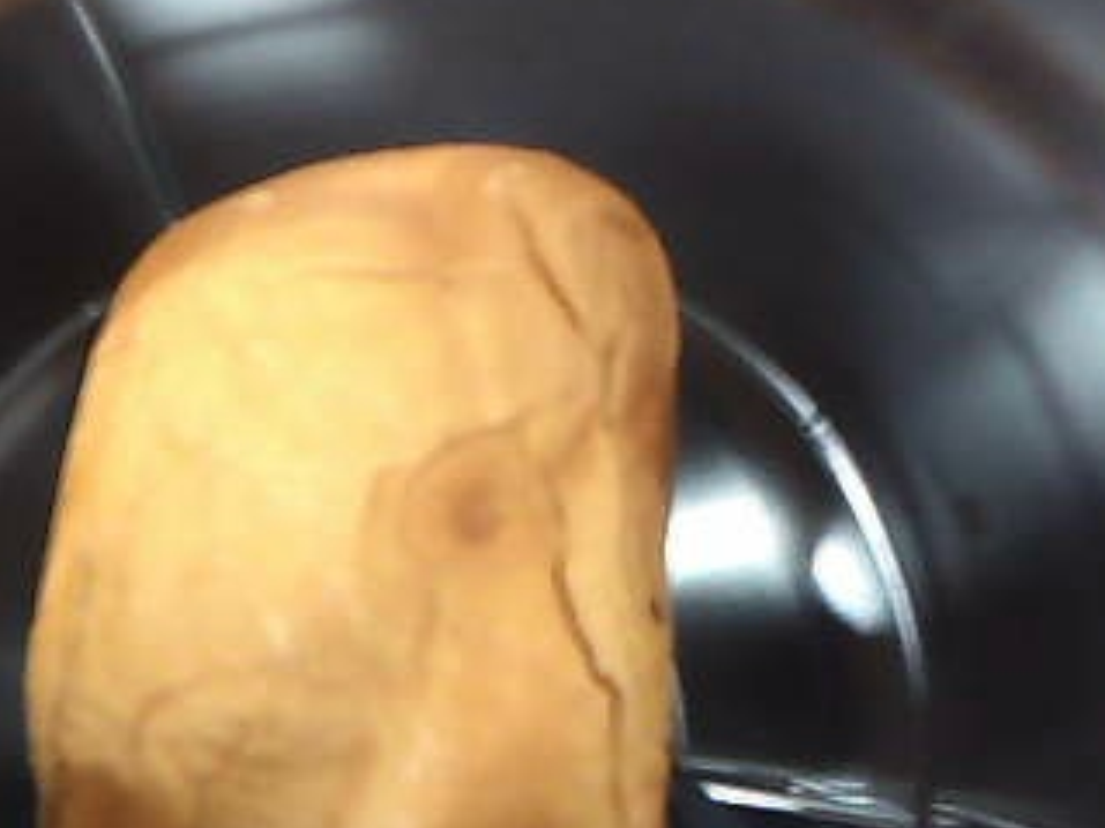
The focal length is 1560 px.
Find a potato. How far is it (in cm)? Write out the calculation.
Pixel: (355, 732)
Opposite edges: (29, 713), (677, 713)
Size in the image = 677 − 29 = 648 px
Physical size ≈ 4.2 cm
Depth = focal length × physical size / size in the image = 1560 × 4.2 / 648 = 10.1 cm
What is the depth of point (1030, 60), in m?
0.120
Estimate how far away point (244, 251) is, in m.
0.110
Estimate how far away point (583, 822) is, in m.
0.097
